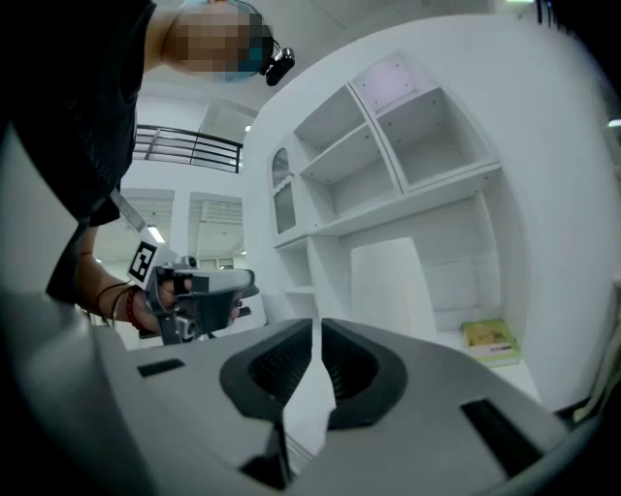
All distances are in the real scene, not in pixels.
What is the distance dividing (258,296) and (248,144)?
8.222ft

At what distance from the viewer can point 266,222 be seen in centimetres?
152.1

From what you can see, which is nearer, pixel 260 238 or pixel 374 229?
pixel 374 229

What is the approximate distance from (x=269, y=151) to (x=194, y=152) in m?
1.894

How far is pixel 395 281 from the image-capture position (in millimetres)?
186

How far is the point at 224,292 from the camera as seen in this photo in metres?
0.165

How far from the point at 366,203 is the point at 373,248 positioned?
55.4 cm

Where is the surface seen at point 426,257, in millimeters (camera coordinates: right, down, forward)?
(464, 50, 505)

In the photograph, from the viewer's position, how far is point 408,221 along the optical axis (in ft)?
1.823

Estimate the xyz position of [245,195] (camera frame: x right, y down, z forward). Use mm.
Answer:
(-1014, -762, 2058)

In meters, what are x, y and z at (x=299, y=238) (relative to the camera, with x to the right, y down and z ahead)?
(-0.062, -0.029, 0.687)

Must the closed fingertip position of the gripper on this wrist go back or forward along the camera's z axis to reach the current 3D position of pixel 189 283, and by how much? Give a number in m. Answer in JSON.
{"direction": "forward", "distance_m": 0.049}

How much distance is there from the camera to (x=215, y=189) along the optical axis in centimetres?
195.2

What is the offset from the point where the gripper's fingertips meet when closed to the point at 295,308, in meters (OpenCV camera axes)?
(-0.092, 0.320, 0.705)

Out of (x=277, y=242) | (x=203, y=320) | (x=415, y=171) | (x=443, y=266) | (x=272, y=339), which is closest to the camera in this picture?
(x=272, y=339)

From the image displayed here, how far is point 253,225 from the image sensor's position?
1786 mm

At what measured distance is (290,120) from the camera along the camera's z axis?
1211 millimetres

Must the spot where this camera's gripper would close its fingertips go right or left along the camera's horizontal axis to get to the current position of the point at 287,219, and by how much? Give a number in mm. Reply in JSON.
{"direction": "left", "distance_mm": 121}

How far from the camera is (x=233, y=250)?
5.162m

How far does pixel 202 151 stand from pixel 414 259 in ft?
11.221

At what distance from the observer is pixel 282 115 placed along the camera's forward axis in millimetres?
1334

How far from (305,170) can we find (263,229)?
1063 mm

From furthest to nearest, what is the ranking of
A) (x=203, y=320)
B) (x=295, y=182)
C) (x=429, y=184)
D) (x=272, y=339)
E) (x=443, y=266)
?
1. (x=295, y=182)
2. (x=443, y=266)
3. (x=429, y=184)
4. (x=203, y=320)
5. (x=272, y=339)

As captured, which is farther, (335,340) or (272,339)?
(335,340)

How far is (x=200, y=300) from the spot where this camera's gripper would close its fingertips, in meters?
0.151

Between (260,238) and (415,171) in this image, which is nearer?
(415,171)

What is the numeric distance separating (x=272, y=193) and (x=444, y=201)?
0.860 m
